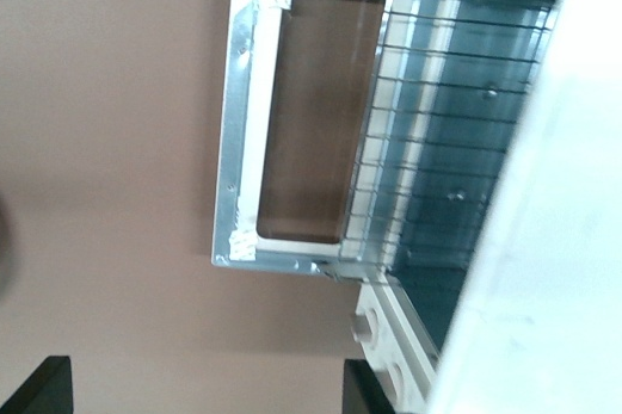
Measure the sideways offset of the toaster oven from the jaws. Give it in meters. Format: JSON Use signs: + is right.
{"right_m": 0.163}
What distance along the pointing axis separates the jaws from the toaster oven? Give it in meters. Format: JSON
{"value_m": 0.260}
